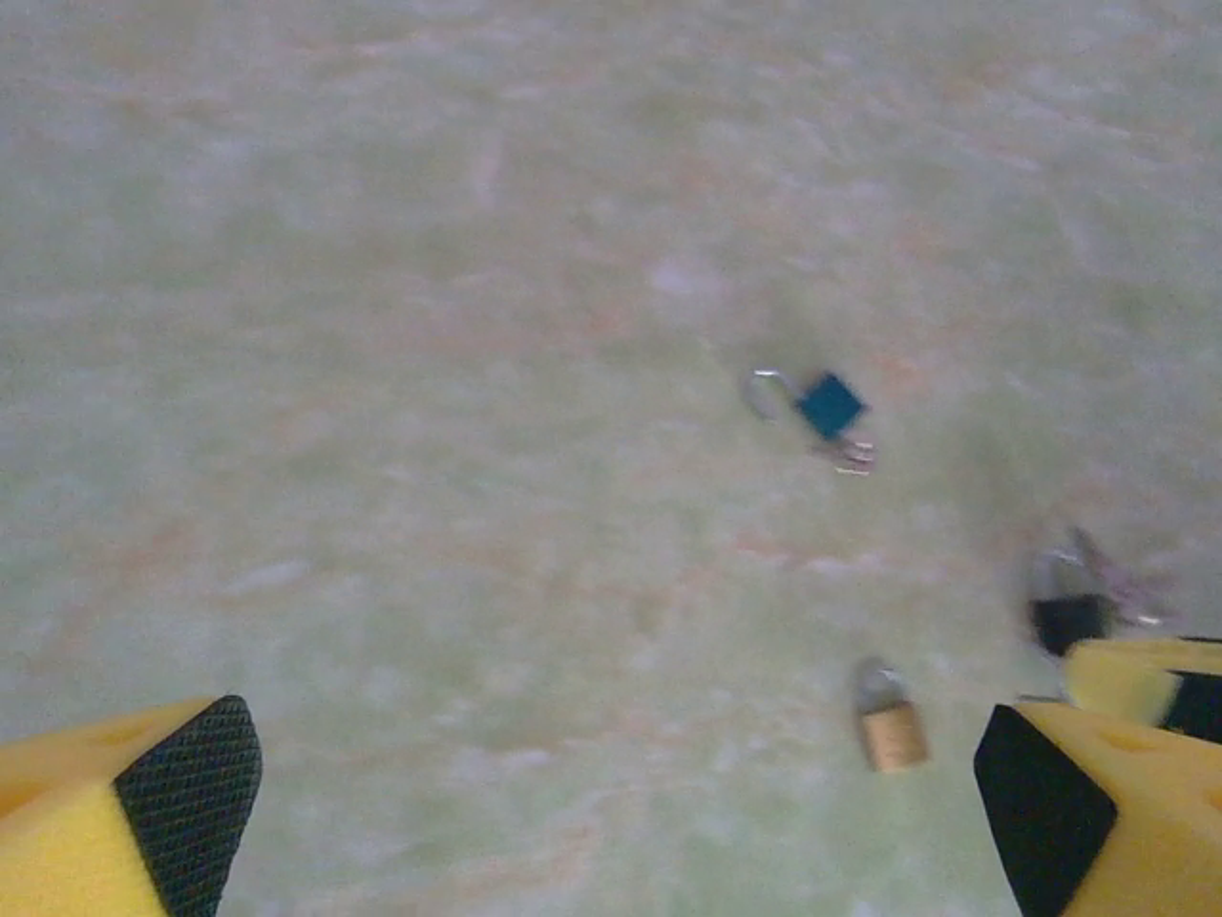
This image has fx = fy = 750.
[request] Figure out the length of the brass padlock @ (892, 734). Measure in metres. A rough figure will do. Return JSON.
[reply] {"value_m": 0.05}
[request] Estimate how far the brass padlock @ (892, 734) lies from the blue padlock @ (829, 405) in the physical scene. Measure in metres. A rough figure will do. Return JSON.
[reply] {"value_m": 0.15}
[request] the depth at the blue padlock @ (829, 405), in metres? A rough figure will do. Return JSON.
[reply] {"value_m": 0.34}
